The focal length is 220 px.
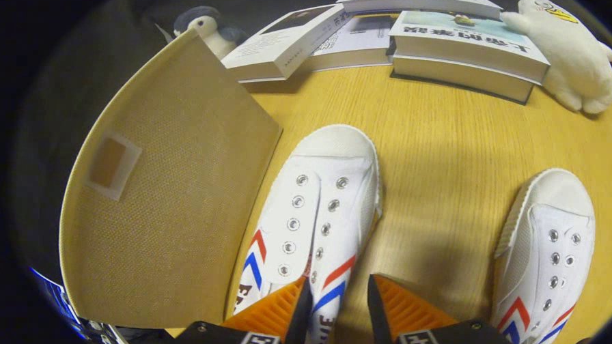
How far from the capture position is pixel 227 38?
0.335 metres

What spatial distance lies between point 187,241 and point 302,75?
0.966 ft

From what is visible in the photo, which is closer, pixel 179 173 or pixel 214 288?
pixel 179 173

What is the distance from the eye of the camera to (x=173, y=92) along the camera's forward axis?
129mm

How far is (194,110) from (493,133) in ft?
0.852

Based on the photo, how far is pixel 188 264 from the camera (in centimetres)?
15.1

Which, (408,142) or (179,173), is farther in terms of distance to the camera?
(408,142)

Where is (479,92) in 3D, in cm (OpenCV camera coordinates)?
(18.6, -10.9, 18.1)

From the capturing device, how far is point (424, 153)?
17.7cm

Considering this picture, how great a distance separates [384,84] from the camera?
0.240m

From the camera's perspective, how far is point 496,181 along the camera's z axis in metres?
0.136

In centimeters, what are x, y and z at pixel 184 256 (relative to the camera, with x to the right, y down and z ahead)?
(-10.0, 7.3, 14.7)

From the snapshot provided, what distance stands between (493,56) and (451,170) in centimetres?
14.0

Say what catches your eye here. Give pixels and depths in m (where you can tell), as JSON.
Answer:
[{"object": "small penguin toy", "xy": [207, 26]}, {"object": "wooden table", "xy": [442, 140], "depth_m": 0.176}, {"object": "white plush toy", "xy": [569, 58]}]

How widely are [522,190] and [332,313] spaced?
6.44 inches

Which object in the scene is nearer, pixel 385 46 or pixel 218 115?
pixel 218 115

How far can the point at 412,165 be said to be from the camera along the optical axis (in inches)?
6.97

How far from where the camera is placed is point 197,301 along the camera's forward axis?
0.151m
